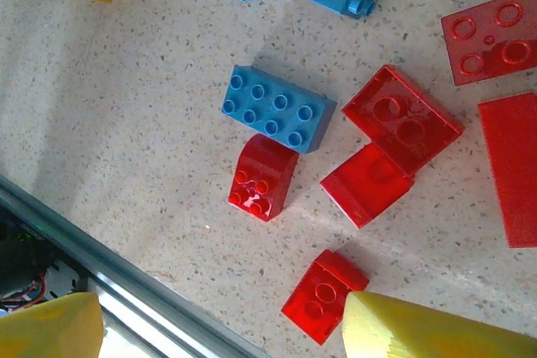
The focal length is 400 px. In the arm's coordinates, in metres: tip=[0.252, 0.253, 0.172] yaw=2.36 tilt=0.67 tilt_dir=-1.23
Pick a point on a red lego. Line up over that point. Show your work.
Red lego: at (491, 36)
Going straight down, the gripper lands at: (375, 190)
Offset right in the image ≈ 0.043 m
Offset up in the image ≈ 0.073 m
Image right, in the arm's axes = (cos(yaw), sin(yaw)) = (cos(2.36), sin(2.36)) = (-0.710, 0.704)
Image up, in the arm's axes = (-sin(yaw), cos(yaw)) = (-0.704, -0.710)
Move = offset right * image right + offset up * image up = 0.043 * (-0.710, 0.704) + 0.073 * (-0.704, -0.710) = (-0.082, -0.022) m
Goal = tip + move = (0.252, 0.253) + (-0.082, -0.022) = (0.170, 0.231) m
Distance to move = sqrt((-0.082)^2 + (-0.022)^2) = 0.085 m
Already lined up (within 0.02 m)? 0.085 >= 0.02, so no
